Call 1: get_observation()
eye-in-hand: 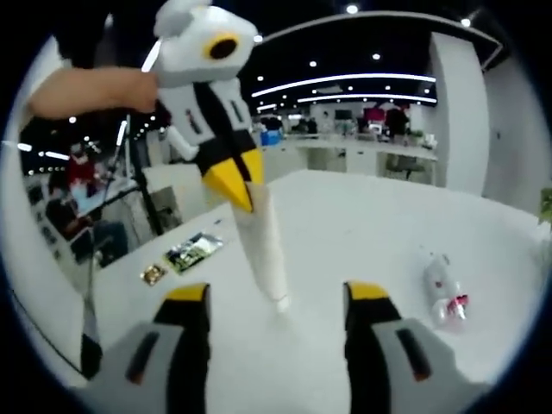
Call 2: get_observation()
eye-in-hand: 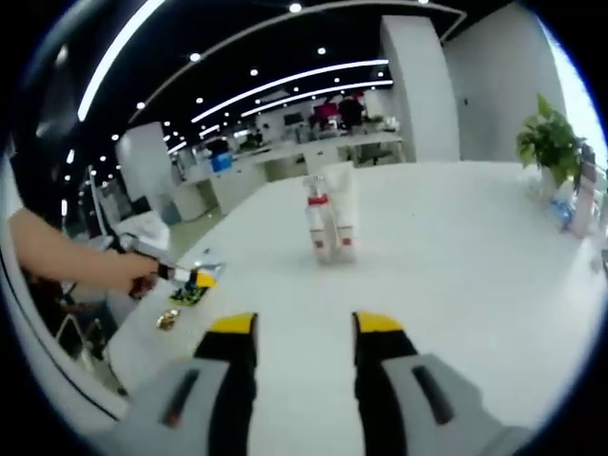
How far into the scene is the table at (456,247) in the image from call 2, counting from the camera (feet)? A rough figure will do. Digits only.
1
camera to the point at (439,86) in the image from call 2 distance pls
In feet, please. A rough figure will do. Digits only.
5
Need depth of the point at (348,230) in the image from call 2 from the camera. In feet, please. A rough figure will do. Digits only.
1
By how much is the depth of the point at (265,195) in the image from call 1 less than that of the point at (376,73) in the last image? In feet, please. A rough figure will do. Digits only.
13
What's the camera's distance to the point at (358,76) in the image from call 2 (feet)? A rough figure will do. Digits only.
14
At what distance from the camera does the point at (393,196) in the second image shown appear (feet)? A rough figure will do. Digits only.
2
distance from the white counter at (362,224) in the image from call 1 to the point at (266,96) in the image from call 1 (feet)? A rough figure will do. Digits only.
19
